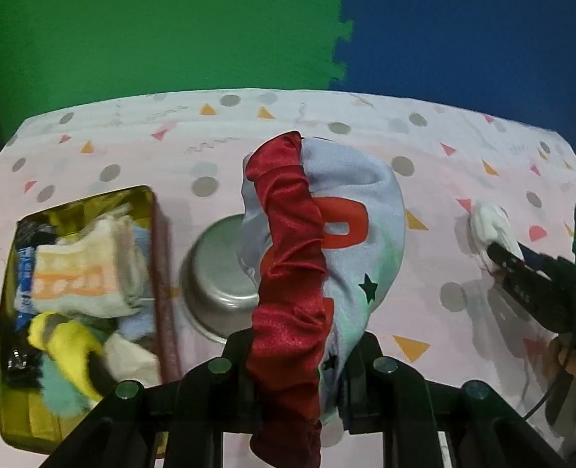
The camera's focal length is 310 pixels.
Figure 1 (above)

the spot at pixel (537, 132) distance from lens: 18.5 inches.
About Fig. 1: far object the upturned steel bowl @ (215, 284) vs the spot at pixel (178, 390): The upturned steel bowl @ (215, 284).
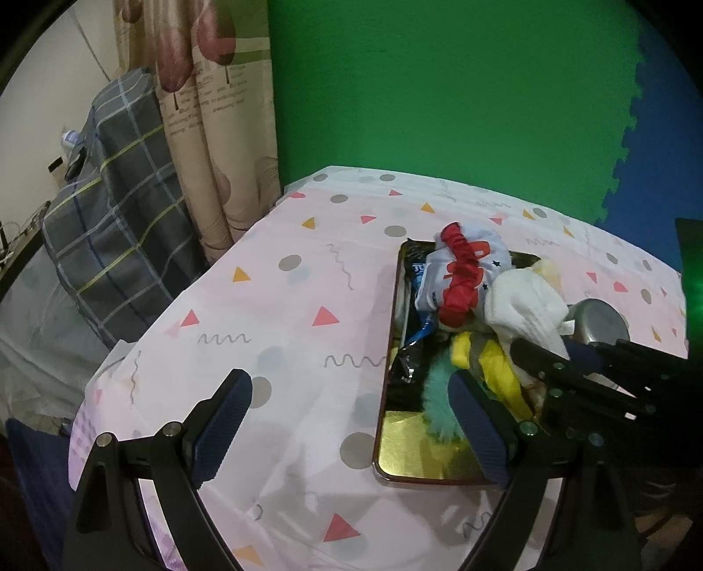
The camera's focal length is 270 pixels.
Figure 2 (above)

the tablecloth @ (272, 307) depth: 11.9 inches.
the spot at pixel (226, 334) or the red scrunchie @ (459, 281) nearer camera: The red scrunchie @ (459, 281).
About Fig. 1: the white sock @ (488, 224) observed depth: 11.0 inches.
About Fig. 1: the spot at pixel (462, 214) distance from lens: 13.1 inches.
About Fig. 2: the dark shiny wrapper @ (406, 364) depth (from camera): 8.1 inches.
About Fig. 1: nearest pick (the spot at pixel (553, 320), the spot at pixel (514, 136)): The spot at pixel (553, 320).
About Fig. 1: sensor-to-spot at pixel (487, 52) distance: 15.0 inches.
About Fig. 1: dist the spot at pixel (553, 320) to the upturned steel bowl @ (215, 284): 10.9 inches.
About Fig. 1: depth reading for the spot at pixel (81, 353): 6.4 inches.
